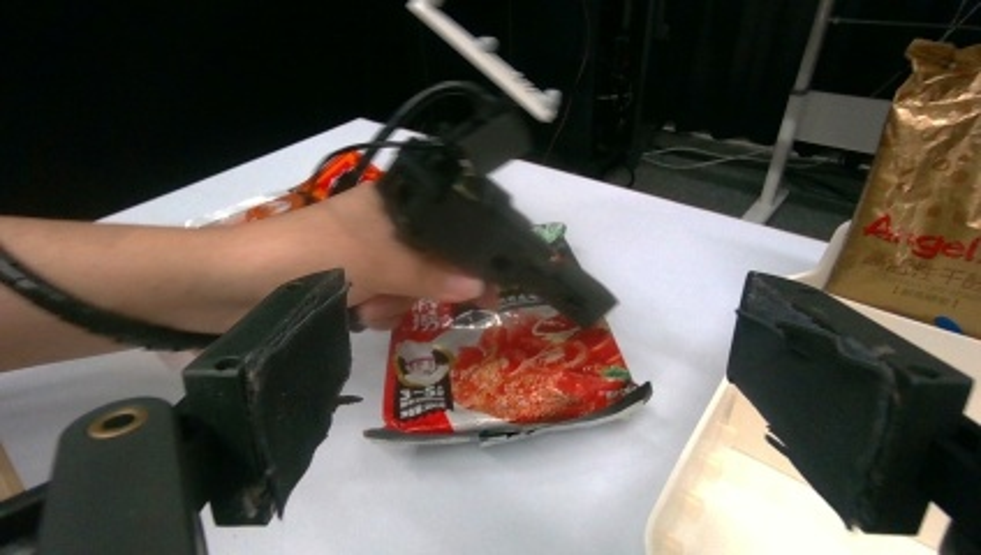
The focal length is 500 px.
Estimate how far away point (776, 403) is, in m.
0.085
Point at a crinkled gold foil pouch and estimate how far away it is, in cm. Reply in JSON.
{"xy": [908, 269], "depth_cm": 24.9}
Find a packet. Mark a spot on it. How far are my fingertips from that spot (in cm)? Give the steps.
Where the fingertips would meet: pixel (529, 306), depth ≈ 11.2 cm
Packet: pixel (503, 375), depth ≈ 28.0 cm
Forward = object depth − fingertip depth = 28.0 − 11.2 = 16.8 cm
Right of the fingertips ≈ -0.1 cm
Down from the fingertips ≈ 4.9 cm
Straight-line distance = √(forward² + right² + down²) = √(16.8² + (-0.1)² + 4.9²) = 17.5 cm
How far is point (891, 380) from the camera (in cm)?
6.3
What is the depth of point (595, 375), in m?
0.274
